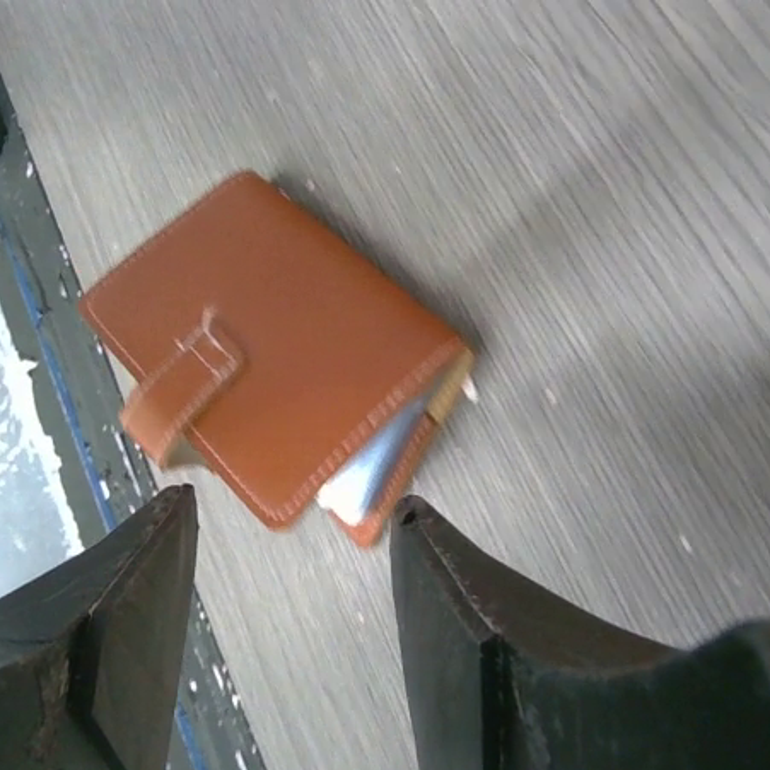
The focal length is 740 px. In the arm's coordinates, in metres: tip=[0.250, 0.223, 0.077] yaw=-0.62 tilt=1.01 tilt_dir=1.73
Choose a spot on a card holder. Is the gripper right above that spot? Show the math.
Card holder: at (280, 350)
Spot straight below the gripper: (497, 446)
Error right in the picture ≈ -0.046 m
Error up in the picture ≈ 0.023 m
Picture right, in the arm's axes = (cos(yaw), sin(yaw)) = (cos(-0.62), sin(-0.62)) = (0.814, -0.581)
Picture up, in the arm's axes = (-sin(yaw), cos(yaw)) = (0.581, 0.814)
Move = error right × picture right + error up × picture up = -0.046 × (0.814, -0.581) + 0.023 × (0.581, 0.814) = (-0.024, 0.045) m
Target = tip + move = (0.250, 0.223) + (-0.024, 0.045) = (0.226, 0.268) m
Length of the move = √((-0.024)² + 0.045²) = 0.051 m
Lined up (within 0.02 m)? 0.051 ≥ 0.02, so no
